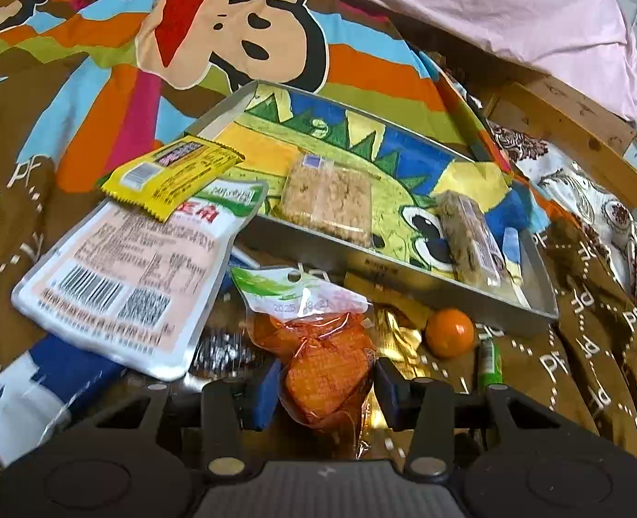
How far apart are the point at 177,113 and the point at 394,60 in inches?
16.39

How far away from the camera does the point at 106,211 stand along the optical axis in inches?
7.11

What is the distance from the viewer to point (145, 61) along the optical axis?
0.995 feet

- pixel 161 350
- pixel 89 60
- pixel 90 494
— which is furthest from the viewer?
pixel 89 60

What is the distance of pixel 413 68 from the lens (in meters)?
0.547

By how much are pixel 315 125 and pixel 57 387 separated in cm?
38.4

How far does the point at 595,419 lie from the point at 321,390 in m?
0.253

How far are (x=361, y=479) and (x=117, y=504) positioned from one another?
43 millimetres

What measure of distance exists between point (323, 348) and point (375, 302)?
0.084 meters

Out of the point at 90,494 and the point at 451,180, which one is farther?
the point at 451,180

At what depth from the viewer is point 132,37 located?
1.061ft

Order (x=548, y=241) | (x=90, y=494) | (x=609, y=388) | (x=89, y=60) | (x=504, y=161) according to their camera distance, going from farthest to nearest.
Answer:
(x=504, y=161) > (x=548, y=241) > (x=89, y=60) > (x=609, y=388) > (x=90, y=494)

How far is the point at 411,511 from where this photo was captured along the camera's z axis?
0.138 feet

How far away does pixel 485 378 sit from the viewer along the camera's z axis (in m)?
0.207

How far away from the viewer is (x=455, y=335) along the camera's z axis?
212 mm

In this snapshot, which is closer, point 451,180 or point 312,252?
point 312,252

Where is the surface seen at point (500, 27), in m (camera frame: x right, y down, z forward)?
(0.397, -0.529, 0.559)

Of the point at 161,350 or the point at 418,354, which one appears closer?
the point at 161,350

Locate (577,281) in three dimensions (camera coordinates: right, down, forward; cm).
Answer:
(30.2, 2.0, 31.7)

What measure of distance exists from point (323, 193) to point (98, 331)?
0.205 metres

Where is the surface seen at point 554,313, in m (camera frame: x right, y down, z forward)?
(0.203, 0.043, 0.242)

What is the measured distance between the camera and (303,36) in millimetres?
472

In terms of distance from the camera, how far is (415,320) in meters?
0.221
